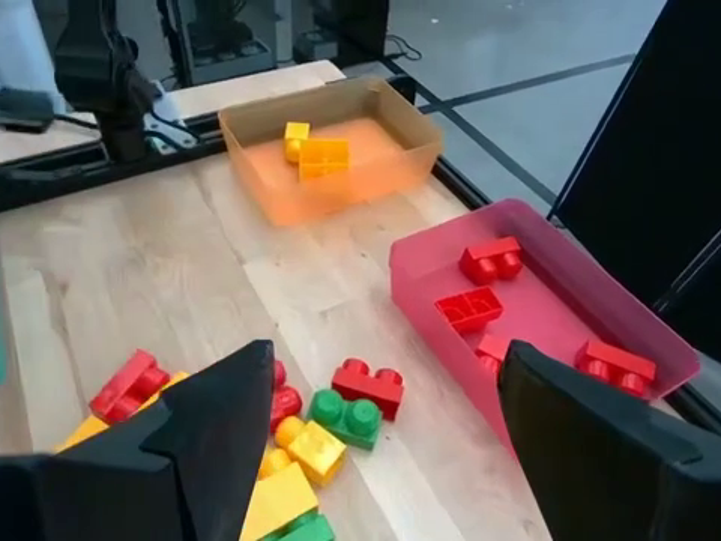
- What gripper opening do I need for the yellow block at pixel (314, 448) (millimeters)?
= 32
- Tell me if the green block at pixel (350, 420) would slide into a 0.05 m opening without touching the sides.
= Yes.
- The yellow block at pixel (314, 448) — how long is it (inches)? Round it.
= 2
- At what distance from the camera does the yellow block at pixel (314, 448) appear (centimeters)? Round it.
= 39
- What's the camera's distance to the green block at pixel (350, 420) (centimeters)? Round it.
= 41
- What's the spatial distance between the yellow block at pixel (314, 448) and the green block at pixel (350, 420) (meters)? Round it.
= 0.04
